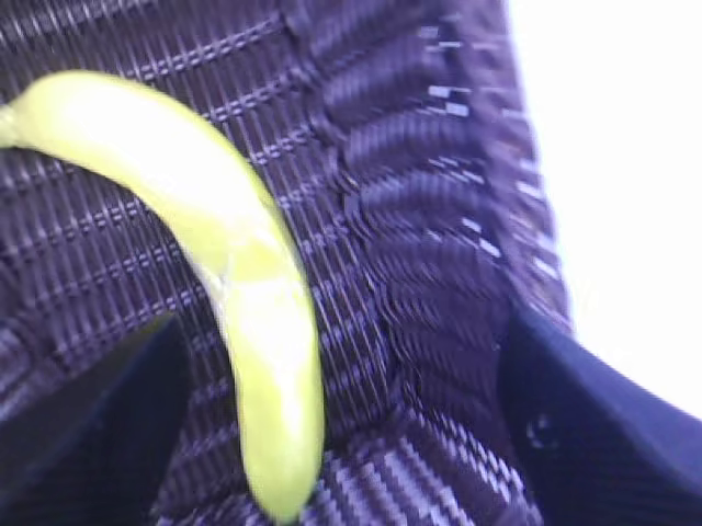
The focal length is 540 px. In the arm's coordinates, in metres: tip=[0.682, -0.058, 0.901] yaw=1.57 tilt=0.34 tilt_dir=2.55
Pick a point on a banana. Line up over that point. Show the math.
Banana: pixel (103, 123)
Spot straight below the gripper: (290, 264)
Offset right in the picture ≈ -0.066 m
Offset up in the picture ≈ 0.056 m
Picture right, in the arm's axes = (cos(yaw), sin(yaw)) = (cos(1.57), sin(1.57)) = (0.001, 1.000)
Picture up, in the arm's axes = (-sin(yaw), cos(yaw)) = (-1.000, 0.001)
Move = offset right · picture right + offset up · picture up = -0.066 · (0.001, 1.000) + 0.056 · (-1.000, 0.001) = (-0.056, -0.066) m
Target = tip + move = (0.682, -0.058) + (-0.056, -0.066) = (0.626, -0.124) m
Distance to move = √((-0.056)² + (-0.066)²) = 0.087 m
Lined up to begin with (within 0.02 m)? 0.087 ≥ 0.02, so no
